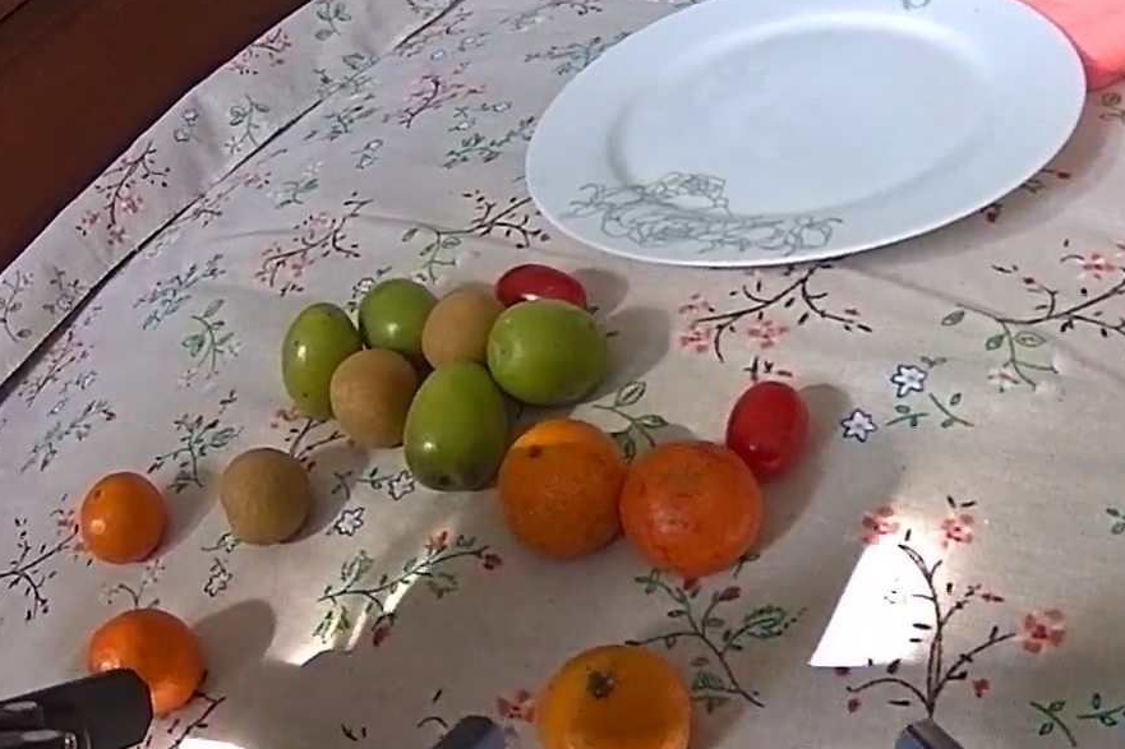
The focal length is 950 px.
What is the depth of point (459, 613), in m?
0.233
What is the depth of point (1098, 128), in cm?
29.9
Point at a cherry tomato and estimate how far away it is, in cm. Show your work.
Location: (769, 420)
Endpoints: (742, 396), (799, 458)
Apparent size = √((799 - 742)² + (458 - 396)²) = 84 px
True size ≈ 2.1 cm
Distance = focal length × true size / apparent size = 950 × 2.1 / 84 = 23.8 cm
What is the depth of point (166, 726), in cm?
23.3
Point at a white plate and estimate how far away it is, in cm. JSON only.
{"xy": [833, 114], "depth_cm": 32.0}
